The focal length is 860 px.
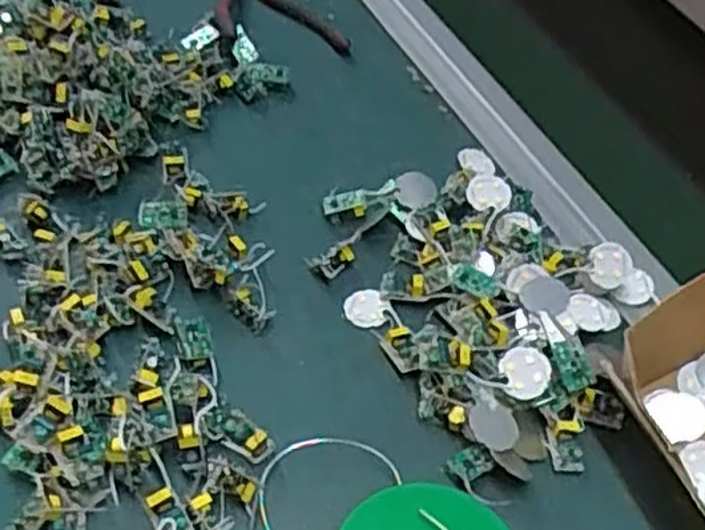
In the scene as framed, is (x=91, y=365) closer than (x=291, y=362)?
Yes

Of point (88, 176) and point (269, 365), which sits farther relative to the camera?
point (88, 176)

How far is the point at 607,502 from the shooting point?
397 mm

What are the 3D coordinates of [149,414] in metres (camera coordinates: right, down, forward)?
(-0.089, 0.066, 0.374)

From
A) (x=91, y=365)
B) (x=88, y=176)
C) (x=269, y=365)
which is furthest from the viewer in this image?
(x=88, y=176)

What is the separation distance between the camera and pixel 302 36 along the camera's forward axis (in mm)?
628

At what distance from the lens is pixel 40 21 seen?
51.9 centimetres

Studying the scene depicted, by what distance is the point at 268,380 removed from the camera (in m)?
0.424

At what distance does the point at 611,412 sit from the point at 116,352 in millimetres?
247

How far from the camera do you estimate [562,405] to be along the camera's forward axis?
16.33 inches

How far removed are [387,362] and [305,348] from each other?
43mm

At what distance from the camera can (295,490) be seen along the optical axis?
0.393m

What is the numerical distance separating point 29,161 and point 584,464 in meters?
0.334

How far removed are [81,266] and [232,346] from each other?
8.7 cm

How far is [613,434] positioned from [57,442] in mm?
262

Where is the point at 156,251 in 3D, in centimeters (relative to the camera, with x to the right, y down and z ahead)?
(-10.2, -0.6, 45.0)

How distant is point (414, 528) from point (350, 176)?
264mm

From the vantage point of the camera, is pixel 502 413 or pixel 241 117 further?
pixel 241 117

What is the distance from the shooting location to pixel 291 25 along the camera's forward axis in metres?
0.631

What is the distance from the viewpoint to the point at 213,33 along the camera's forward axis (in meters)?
0.594

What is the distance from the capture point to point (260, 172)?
0.535 metres

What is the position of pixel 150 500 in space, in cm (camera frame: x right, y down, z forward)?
(-8.6, 10.1, 36.3)

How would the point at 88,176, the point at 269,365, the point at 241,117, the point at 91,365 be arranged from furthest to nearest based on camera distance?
the point at 241,117
the point at 88,176
the point at 269,365
the point at 91,365
